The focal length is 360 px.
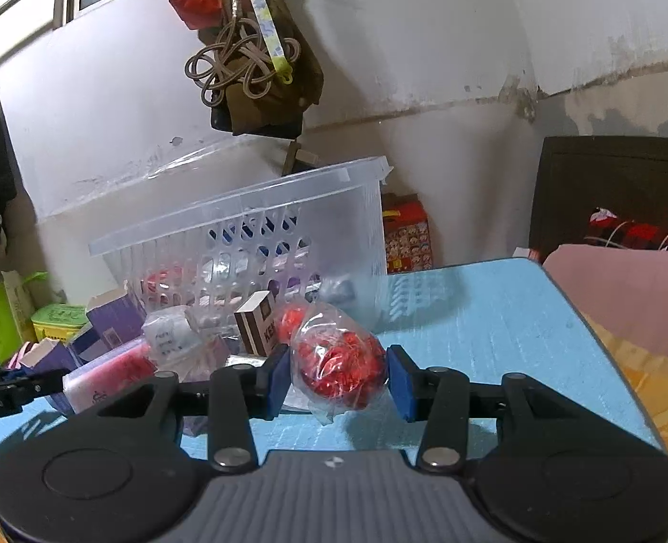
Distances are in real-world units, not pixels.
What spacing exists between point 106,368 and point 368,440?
172mm

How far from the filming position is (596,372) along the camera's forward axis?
15.8cm

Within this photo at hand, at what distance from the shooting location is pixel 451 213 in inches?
42.13

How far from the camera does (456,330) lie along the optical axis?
247 mm

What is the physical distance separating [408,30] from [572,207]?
0.731 metres

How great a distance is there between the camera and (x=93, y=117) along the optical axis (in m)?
0.870

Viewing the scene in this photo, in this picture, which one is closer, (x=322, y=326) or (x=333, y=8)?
(x=322, y=326)

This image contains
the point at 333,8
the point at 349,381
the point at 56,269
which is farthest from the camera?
the point at 56,269

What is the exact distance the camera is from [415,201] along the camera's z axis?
1.044 meters

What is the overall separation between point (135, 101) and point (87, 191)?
32.7 cm

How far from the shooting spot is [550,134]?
38.45 inches

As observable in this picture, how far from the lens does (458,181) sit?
3.418 feet

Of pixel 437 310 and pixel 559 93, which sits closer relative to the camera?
pixel 437 310

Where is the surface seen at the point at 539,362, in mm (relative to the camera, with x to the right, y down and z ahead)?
(125, 56, 186)

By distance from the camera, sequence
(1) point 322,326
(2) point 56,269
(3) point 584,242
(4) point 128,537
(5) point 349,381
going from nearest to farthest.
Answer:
1. (4) point 128,537
2. (5) point 349,381
3. (1) point 322,326
4. (3) point 584,242
5. (2) point 56,269

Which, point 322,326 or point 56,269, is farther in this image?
point 56,269

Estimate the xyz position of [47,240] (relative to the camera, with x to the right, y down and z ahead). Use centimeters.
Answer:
(-101.0, -10.7, 94.7)

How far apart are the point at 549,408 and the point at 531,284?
24.6 cm

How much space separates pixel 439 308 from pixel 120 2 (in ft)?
4.336

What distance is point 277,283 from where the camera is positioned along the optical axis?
0.822 ft

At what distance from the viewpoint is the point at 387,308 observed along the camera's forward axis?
307 mm

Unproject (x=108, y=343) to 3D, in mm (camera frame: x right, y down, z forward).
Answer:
(-173, 55, 228)

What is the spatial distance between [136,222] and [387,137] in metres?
0.810
